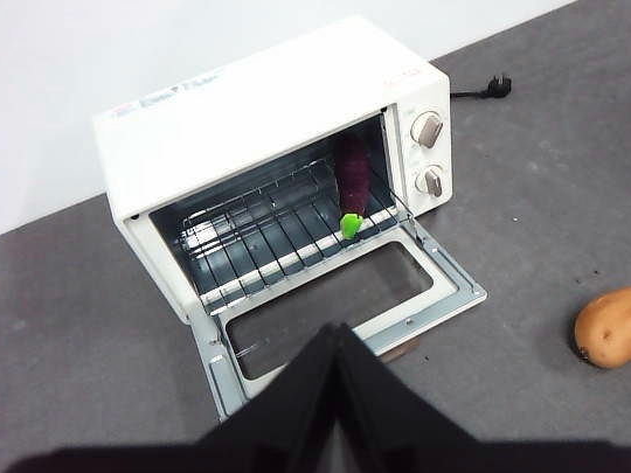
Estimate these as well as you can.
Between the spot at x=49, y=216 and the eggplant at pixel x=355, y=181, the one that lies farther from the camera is the spot at x=49, y=216.
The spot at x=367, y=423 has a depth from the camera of 3.3 inches.
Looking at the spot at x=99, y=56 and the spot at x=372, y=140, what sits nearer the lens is the spot at x=372, y=140.
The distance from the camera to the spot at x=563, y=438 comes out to 18.5 inches.
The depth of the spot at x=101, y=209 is 33.7 inches.
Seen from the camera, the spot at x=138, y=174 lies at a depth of 20.9 inches.
